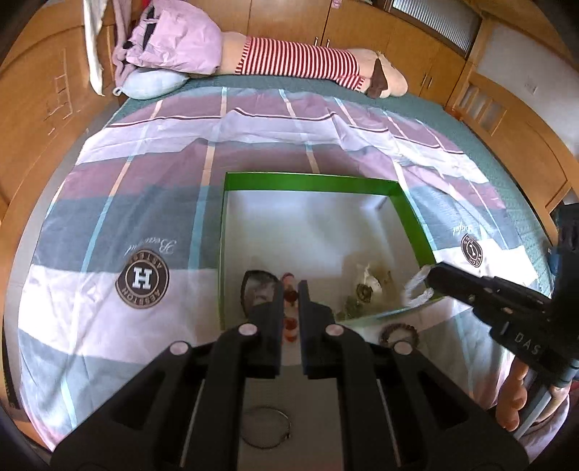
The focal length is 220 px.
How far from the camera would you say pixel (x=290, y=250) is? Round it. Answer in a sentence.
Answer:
It's 12 in away.
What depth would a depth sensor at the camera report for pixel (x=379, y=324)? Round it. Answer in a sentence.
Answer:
It's 11 in away.
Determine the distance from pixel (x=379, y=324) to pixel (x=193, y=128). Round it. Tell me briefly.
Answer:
approx 22 in
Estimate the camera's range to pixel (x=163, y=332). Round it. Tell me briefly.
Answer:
Somewhere near 9 in.
